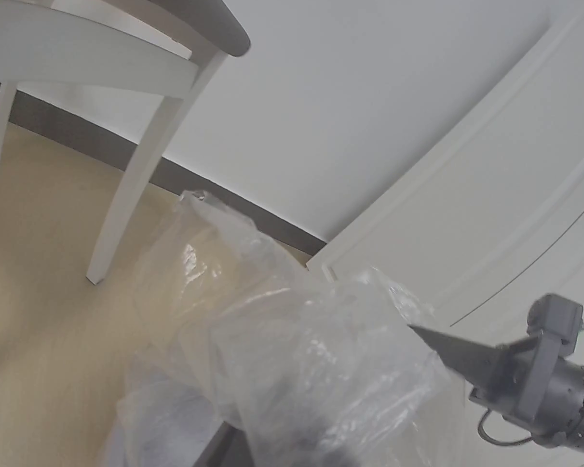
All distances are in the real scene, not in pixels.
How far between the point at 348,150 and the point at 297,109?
237mm

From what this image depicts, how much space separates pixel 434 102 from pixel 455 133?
259 mm

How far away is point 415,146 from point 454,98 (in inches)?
9.48

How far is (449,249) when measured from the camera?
521mm

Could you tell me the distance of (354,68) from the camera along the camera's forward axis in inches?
24.89

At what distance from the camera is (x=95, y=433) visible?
0.202 metres

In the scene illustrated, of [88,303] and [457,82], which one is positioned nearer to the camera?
[88,303]

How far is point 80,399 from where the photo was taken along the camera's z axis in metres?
0.219

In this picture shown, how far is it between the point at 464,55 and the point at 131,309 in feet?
3.912

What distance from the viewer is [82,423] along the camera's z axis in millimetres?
199

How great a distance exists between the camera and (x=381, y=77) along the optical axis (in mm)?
668

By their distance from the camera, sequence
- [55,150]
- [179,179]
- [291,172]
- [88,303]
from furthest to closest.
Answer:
[291,172] > [179,179] > [55,150] > [88,303]

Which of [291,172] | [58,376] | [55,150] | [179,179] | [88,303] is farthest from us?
[291,172]

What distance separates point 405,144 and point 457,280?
57.9 cm

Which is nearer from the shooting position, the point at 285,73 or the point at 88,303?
the point at 88,303

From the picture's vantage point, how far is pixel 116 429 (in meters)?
0.226

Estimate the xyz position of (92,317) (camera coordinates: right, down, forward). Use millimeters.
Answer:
(-319, 131, 312)

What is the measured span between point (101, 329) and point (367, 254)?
2.060 ft

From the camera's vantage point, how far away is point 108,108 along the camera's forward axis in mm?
496

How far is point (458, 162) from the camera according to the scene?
57.1 cm

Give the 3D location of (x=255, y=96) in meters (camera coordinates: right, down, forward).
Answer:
(-0.092, -0.365, 0.614)

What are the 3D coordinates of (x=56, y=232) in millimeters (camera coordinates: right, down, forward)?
(-439, -11, 350)

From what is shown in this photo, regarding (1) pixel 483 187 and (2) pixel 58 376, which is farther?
(1) pixel 483 187
